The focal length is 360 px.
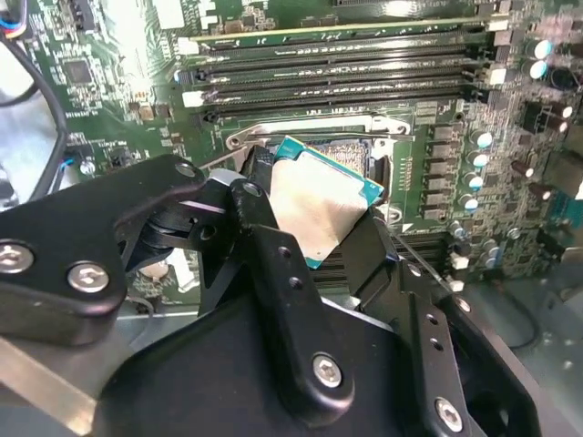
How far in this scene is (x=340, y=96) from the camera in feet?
0.625

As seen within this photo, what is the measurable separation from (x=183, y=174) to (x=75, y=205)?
3.4 cm

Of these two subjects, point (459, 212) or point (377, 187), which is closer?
point (377, 187)

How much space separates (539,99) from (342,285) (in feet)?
0.535

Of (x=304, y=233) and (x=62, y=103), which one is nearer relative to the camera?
(x=304, y=233)

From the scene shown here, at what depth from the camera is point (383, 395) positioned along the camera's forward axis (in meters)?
0.071

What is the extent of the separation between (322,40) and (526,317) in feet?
0.696

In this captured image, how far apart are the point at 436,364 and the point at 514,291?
0.216m

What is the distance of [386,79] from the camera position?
7.40 inches

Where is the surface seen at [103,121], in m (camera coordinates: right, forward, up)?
(-0.103, 0.198, 0.053)

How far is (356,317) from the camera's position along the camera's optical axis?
89mm

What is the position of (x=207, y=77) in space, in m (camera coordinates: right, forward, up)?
(-0.041, 0.178, 0.069)

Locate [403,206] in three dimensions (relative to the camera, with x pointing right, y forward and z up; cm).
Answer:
(7.2, 22.8, 0.7)

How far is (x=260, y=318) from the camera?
7.4 centimetres

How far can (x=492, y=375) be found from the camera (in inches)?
3.69

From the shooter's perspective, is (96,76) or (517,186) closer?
(96,76)

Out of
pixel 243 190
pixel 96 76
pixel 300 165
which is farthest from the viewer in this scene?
pixel 96 76

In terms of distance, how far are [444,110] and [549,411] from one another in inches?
6.17

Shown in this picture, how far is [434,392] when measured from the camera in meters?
0.069

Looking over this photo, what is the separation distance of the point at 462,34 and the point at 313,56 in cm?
7.3

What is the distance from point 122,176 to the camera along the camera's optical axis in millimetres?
87

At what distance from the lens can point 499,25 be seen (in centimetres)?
16.1

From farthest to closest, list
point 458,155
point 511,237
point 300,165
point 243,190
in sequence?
point 511,237, point 458,155, point 300,165, point 243,190
